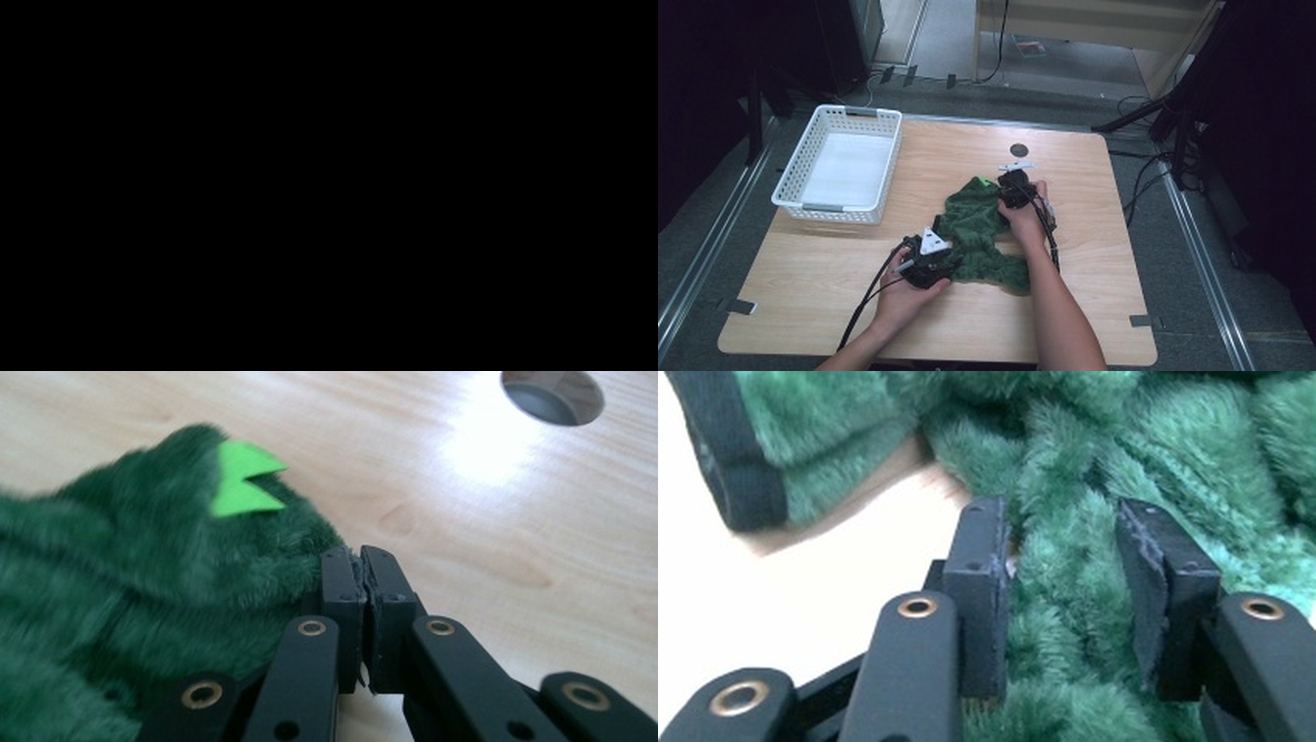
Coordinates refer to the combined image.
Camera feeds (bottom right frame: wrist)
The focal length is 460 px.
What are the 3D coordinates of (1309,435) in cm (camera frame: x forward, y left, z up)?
(10.2, -7.6, 2.8)

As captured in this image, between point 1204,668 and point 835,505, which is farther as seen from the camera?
point 835,505

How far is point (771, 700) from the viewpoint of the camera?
0.194ft

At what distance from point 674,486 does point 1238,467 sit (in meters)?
0.15

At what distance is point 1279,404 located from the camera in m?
0.11

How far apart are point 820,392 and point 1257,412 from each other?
109 mm

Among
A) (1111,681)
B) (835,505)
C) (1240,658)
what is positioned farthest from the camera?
(835,505)

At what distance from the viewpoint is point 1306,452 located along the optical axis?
10.2 centimetres

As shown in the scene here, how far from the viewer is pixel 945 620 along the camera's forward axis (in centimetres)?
6.7

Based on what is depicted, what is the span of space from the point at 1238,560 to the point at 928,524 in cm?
8.1

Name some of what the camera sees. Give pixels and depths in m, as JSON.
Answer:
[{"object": "black cuff", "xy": [724, 435], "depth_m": 0.113}, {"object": "green plush garment", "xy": [1158, 412], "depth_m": 0.114}]

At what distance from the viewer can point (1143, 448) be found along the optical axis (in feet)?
0.36

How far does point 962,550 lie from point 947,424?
0.178 ft

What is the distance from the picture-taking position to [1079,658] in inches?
3.81

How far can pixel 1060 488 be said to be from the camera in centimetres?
10.7

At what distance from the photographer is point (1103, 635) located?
0.316 feet

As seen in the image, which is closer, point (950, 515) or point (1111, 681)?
point (1111, 681)

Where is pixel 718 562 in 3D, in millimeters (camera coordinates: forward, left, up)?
(125, 70, -1)
